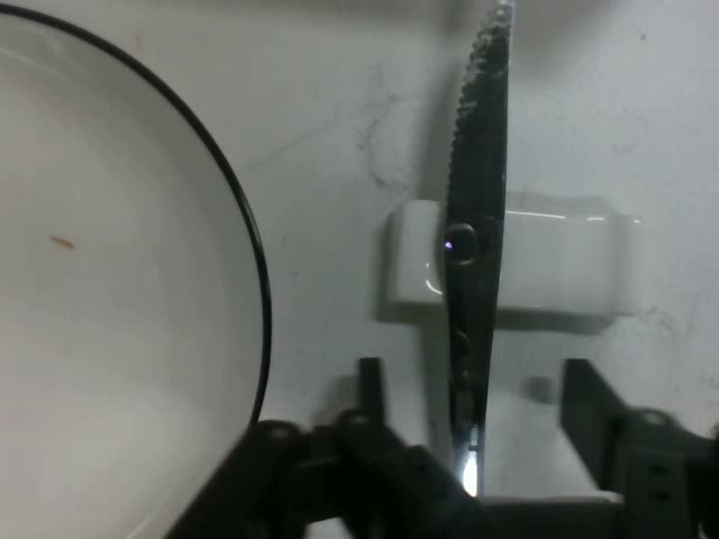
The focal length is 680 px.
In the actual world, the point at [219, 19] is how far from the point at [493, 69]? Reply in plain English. The distance of the point at [219, 19] from the point at [493, 69] is about 3.5in.
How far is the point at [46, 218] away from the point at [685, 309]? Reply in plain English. The actual distance between the point at [46, 218] and the point at [685, 309] is close to 7.7in.
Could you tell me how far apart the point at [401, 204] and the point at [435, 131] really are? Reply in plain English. The vector from the point at [401, 204] to the point at [435, 131] has a length of 1.1in.
